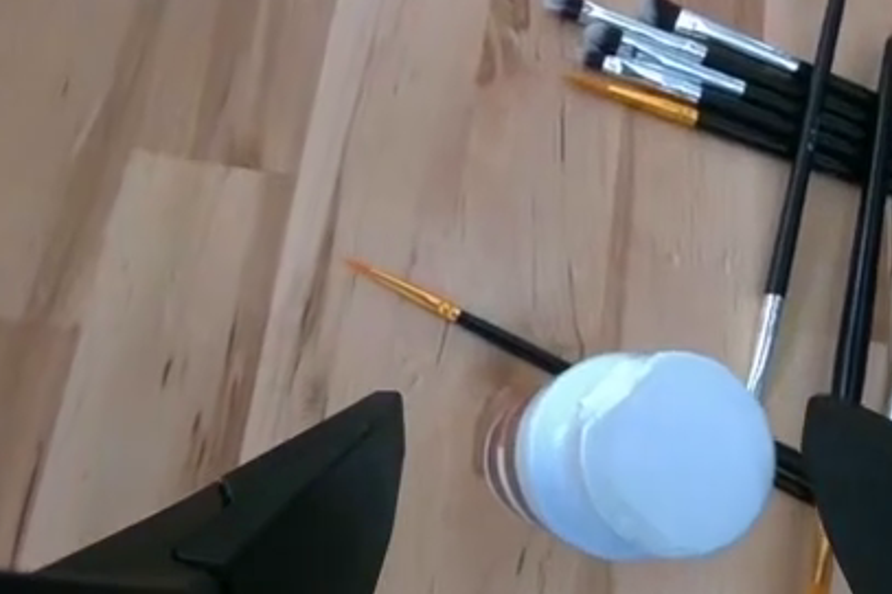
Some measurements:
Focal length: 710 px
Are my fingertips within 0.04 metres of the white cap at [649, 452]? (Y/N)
Y
